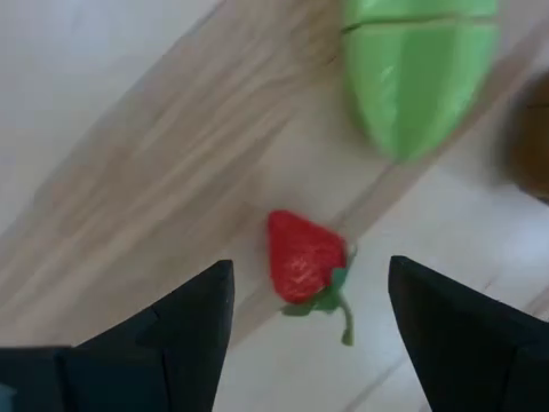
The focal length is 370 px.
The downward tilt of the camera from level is 70 degrees.
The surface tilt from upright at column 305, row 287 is 74 degrees.
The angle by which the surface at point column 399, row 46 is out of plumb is 55 degrees.
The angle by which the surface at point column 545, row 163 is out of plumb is 6 degrees.
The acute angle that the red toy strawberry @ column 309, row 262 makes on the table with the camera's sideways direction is 67 degrees.
